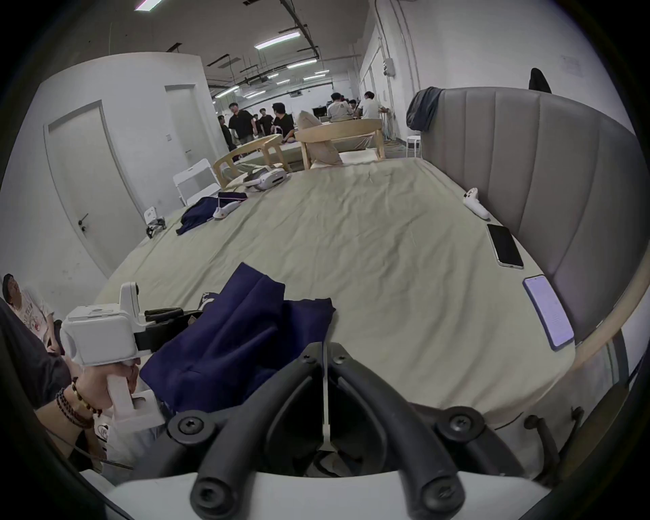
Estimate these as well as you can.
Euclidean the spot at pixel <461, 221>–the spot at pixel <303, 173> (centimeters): 86
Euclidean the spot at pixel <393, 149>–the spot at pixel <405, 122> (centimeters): 62
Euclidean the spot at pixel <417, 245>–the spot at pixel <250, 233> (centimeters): 49
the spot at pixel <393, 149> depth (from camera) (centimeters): 318
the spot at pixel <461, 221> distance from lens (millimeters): 425
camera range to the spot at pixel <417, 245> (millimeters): 396
